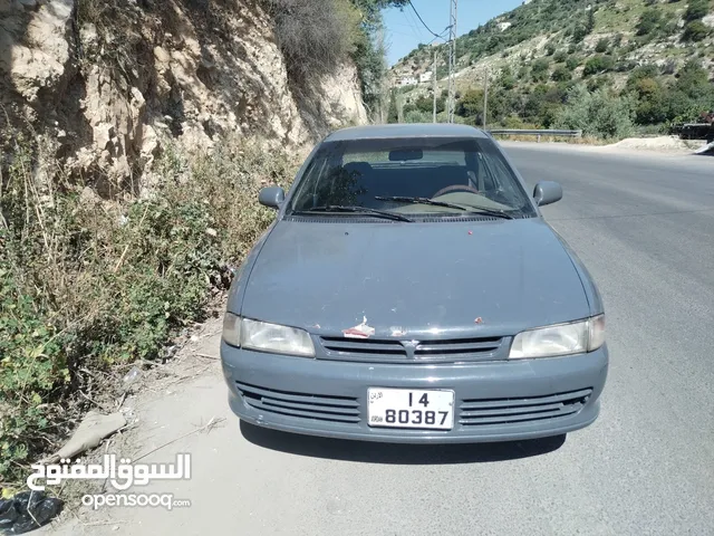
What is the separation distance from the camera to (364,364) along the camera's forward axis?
7.64 ft

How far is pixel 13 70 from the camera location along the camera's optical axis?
14.0 ft

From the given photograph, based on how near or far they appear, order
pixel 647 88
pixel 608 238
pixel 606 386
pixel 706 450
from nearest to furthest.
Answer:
pixel 706 450 → pixel 606 386 → pixel 608 238 → pixel 647 88

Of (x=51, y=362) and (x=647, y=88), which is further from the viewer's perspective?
(x=647, y=88)

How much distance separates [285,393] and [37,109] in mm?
3586

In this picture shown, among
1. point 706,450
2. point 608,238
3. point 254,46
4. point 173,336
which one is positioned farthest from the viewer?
point 254,46

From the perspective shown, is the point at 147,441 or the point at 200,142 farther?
the point at 200,142

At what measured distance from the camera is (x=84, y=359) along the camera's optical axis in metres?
3.27

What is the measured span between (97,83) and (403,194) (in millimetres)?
3486

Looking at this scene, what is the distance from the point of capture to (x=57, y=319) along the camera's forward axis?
10.5 feet

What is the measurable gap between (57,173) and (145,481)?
2999mm

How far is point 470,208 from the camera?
11.2ft

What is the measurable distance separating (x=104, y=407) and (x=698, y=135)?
2807 cm

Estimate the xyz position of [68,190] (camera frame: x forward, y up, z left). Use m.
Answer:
(4.47, 0.64, 2.37)

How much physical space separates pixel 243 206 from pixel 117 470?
3.40 metres

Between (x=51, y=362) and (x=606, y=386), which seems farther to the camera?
(x=606, y=386)

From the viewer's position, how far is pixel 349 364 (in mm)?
2342

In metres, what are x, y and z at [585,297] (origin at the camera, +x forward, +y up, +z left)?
(2.50, -0.14, -1.05)

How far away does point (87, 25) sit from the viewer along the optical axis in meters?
5.20

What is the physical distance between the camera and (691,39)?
6506 centimetres

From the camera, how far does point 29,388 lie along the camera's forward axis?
8.86 feet

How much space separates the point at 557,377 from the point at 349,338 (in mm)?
902

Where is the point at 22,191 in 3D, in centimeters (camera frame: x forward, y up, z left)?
(382, 54, 235)
